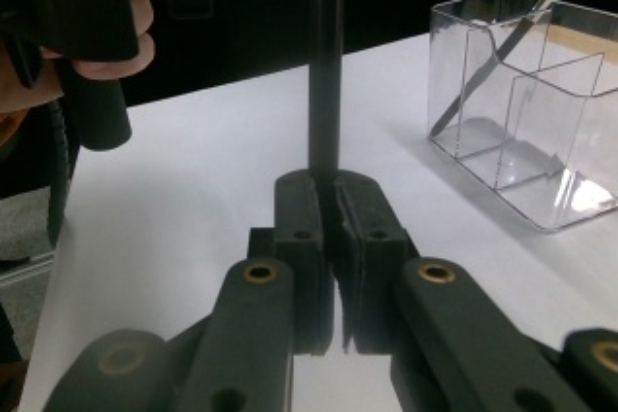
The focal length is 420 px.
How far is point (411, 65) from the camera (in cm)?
45.2
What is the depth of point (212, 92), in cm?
47.8
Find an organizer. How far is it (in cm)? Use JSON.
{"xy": [529, 57], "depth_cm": 27.3}
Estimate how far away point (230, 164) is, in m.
0.349
